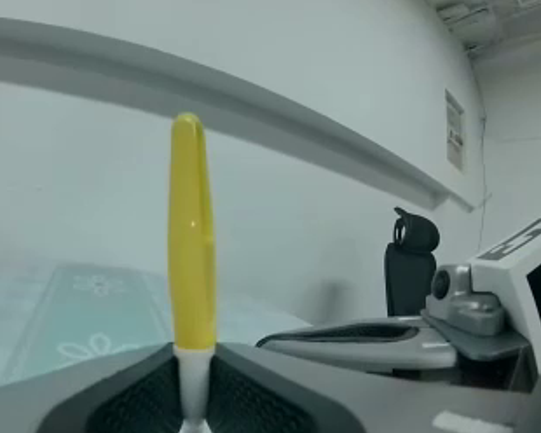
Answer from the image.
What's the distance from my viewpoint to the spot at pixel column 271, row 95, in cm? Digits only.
105.4
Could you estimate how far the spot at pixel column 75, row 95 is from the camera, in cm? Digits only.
72.5
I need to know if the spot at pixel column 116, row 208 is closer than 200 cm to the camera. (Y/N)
Y
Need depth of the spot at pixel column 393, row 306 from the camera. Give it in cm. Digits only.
104.8
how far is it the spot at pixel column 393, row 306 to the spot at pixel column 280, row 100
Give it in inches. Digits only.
37.9
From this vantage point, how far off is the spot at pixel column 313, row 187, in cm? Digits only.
140.5
